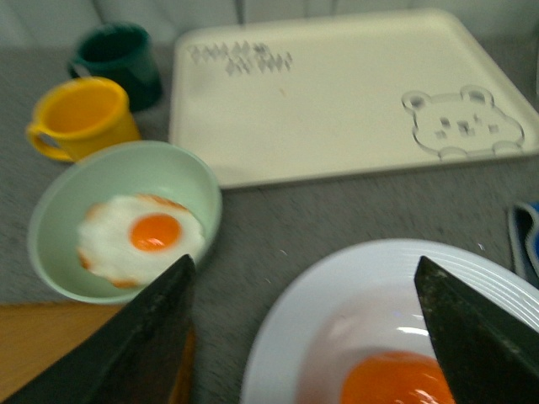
**Question:** Does the right side of the frame lie nearer to the green bowl at [160, 168] than the left side does?
**Answer:** no

**Question:** If you stood where the camera is, facing the same way, which way, left or right, would you turn your head to look straight at the green bowl at [160, 168]?
**Answer:** left

